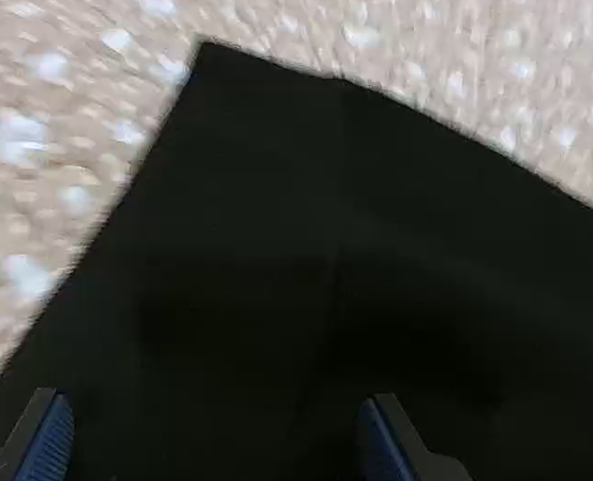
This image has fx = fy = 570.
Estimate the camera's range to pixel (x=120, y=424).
0.127 meters
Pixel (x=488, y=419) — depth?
0.151 meters
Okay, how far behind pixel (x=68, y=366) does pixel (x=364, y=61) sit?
0.107 meters
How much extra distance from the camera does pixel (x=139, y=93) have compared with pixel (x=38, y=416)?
0.087 meters
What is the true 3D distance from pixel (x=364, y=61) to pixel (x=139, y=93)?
0.103 meters
